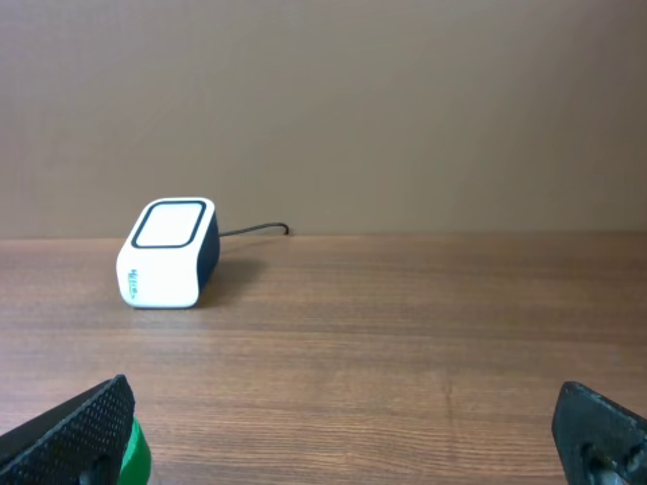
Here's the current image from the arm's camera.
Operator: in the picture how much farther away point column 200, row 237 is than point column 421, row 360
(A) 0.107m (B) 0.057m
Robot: (A) 0.107m
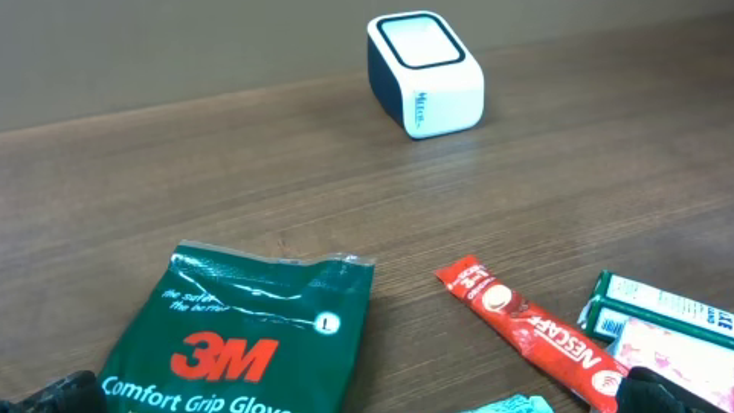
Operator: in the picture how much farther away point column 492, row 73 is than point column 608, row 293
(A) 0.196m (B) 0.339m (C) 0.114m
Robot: (B) 0.339m
